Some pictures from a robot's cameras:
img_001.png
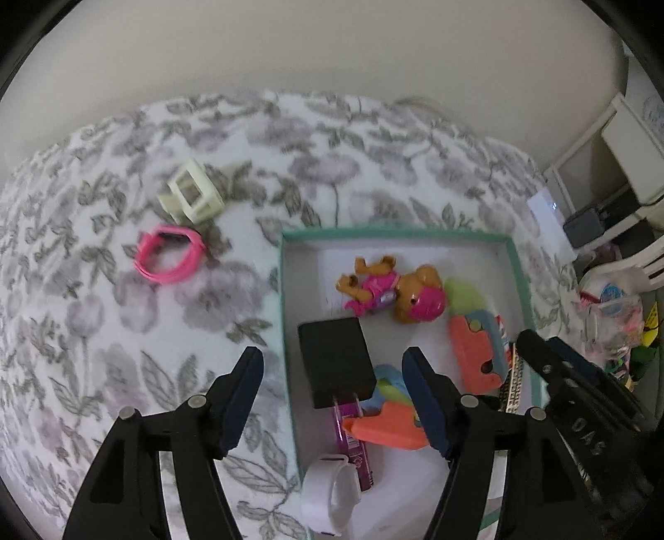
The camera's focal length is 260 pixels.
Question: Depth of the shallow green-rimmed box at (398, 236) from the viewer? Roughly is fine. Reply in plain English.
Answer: Somewhere near 20 centimetres.

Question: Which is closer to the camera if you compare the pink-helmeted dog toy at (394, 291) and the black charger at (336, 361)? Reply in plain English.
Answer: The black charger.

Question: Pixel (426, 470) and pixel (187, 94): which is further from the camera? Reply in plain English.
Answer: I think pixel (187, 94).

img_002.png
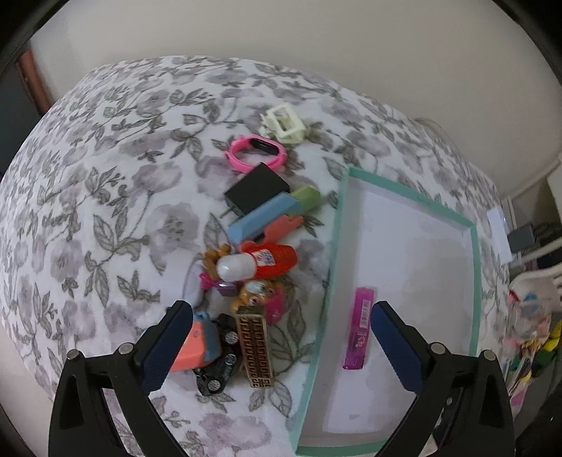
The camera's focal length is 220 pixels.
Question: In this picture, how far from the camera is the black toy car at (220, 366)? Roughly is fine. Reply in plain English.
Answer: Its depth is about 14 centimetres.

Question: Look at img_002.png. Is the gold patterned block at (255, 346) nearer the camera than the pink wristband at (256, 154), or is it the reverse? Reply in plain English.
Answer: The gold patterned block sits closer.

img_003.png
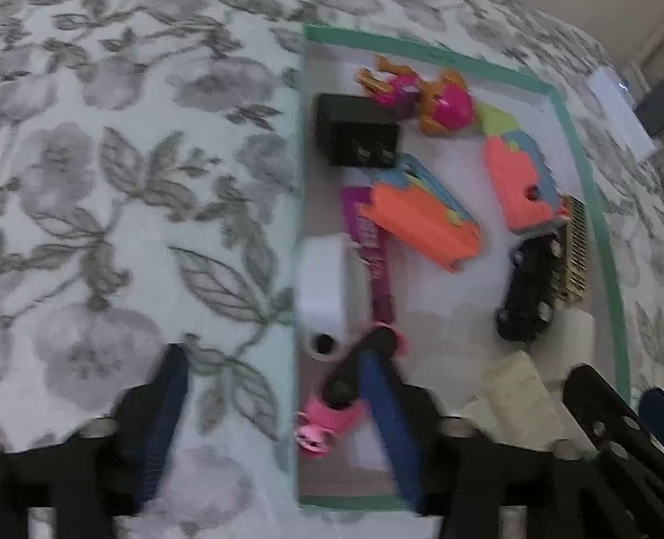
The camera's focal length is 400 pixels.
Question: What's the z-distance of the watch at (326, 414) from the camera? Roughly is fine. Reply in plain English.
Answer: Approximately 15 centimetres.

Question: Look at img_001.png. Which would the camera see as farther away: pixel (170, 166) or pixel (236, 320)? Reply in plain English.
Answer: Looks like pixel (170, 166).

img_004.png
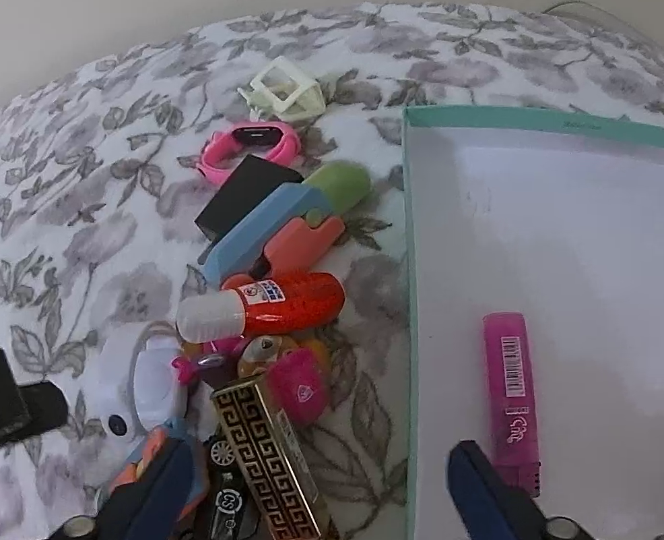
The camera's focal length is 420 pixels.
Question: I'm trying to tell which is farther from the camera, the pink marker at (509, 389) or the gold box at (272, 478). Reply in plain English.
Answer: Probably the pink marker.

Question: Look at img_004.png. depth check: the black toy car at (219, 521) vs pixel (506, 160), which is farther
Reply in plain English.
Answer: Pixel (506, 160) is farther.

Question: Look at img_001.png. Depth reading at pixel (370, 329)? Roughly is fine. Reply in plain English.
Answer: 19 centimetres, roughly.

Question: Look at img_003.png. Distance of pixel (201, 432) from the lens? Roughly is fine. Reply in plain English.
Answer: 18 centimetres, roughly.

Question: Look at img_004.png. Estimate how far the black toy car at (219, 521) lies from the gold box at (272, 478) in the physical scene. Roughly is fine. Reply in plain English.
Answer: Looks like 3 centimetres.

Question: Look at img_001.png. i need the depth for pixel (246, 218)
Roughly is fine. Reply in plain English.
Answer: The depth is 21 centimetres.

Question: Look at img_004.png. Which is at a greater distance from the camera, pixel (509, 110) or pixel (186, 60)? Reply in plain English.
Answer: Probably pixel (186, 60).

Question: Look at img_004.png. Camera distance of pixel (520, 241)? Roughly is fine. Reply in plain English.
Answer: It's about 20 centimetres away.

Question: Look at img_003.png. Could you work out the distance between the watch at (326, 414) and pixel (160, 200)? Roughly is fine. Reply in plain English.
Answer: Just about 15 centimetres.

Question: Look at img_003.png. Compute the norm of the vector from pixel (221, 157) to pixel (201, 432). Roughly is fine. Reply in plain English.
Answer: The distance is about 16 centimetres.

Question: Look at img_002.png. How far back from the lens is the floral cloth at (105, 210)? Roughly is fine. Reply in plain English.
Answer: The camera is 19 centimetres from the floral cloth at (105, 210).

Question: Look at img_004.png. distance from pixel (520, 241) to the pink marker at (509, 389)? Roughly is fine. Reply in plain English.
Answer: The distance is about 8 centimetres.

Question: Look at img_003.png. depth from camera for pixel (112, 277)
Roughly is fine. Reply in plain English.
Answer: It's 19 centimetres away.

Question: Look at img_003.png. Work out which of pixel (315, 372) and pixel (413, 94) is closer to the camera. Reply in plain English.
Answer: Pretty sure it's pixel (315, 372).

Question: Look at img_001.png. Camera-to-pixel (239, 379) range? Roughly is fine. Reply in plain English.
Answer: It's about 9 centimetres away.

